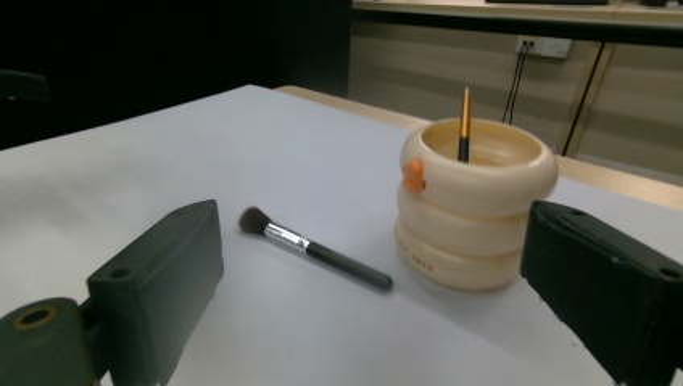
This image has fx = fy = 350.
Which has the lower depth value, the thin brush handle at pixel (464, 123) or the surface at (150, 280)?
surface at (150, 280)
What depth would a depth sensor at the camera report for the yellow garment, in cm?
not in this picture
